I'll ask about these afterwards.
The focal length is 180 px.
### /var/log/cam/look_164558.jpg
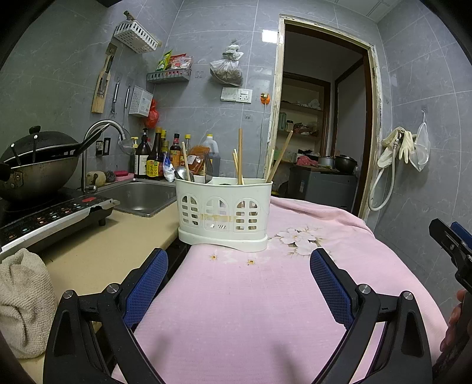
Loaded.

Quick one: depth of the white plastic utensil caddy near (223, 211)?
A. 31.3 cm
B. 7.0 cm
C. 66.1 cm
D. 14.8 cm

A. 31.3 cm

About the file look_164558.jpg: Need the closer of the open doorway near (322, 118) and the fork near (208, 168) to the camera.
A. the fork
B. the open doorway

A. the fork

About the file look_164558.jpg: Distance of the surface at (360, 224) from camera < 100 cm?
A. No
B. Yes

B. Yes

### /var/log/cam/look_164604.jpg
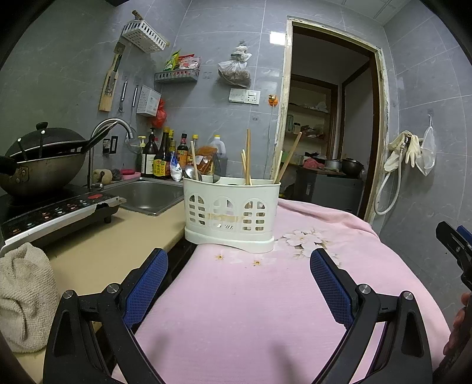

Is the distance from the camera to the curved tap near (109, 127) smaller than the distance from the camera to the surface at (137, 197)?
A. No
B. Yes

B. Yes

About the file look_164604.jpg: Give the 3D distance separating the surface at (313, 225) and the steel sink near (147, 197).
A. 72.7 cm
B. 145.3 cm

A. 72.7 cm

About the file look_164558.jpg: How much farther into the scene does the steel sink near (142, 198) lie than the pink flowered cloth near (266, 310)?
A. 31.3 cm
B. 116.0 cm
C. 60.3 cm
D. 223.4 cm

C. 60.3 cm

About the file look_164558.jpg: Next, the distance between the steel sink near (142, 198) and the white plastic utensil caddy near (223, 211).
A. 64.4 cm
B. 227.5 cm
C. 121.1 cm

A. 64.4 cm

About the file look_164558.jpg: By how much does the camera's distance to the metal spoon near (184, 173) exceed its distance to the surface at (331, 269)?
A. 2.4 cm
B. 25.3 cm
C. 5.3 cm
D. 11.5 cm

B. 25.3 cm

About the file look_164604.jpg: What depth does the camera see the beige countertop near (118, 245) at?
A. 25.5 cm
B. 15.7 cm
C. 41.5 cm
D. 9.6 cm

A. 25.5 cm

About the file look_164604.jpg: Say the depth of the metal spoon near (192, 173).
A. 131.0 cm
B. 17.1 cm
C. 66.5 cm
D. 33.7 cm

D. 33.7 cm

